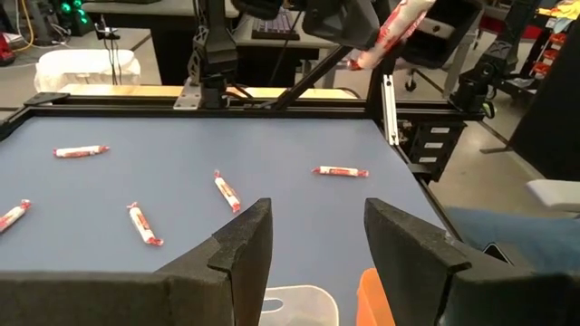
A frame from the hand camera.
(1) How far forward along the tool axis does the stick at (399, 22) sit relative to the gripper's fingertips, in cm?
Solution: About 7.3 centimeters.
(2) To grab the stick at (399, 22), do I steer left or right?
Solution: Right.
